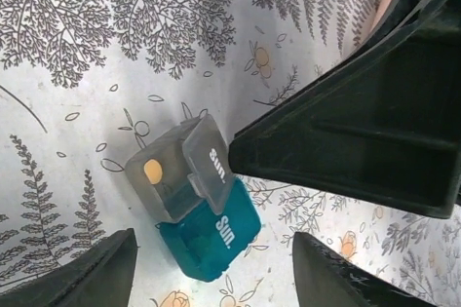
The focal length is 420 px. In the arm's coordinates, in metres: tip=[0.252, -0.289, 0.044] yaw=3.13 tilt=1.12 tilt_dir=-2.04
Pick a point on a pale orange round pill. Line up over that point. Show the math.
Pale orange round pill: at (153, 172)
Going straight down, the gripper lands at: (191, 240)
Offset right in the image ≈ -0.014 m
Offset up in the image ≈ 0.025 m
Image right, in the arm's axes = (cos(yaw), sin(yaw)) = (cos(3.13), sin(3.13)) = (-1.000, 0.012)
Image up, in the arm's axes = (-sin(yaw), cos(yaw)) = (-0.012, -1.000)
Move = offset right × image right + offset up × image up = -0.014 × (-1.000, 0.012) + 0.025 × (-0.012, -1.000) = (0.014, -0.025) m
Goal = tip + move = (0.252, -0.289) + (0.014, -0.025) = (0.266, -0.314) m
Distance to move = √(0.014² + (-0.025)²) = 0.029 m
Already lined up (within 0.02 m)? 0.029 ≥ 0.02, so no
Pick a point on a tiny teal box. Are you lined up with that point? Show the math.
Tiny teal box: at (212, 233)
Going straight down, the gripper lands at: (191, 240)
Offset right in the image ≈ 0.011 m
Offset up in the image ≈ 0.002 m
Image right, in the arm's axes = (cos(yaw), sin(yaw)) = (cos(3.13), sin(3.13)) = (-1.000, 0.012)
Image up, in the arm's axes = (-sin(yaw), cos(yaw)) = (-0.012, -1.000)
Move = offset right × image right + offset up × image up = 0.011 × (-1.000, 0.012) + 0.002 × (-0.012, -1.000) = (-0.011, -0.002) m
Goal = tip + move = (0.252, -0.289) + (-0.011, -0.002) = (0.241, -0.291) m
Distance to move = √((-0.011)² + (-0.002)²) = 0.011 m
Lined up (within 0.02 m)? 0.011 < 0.02, so yes
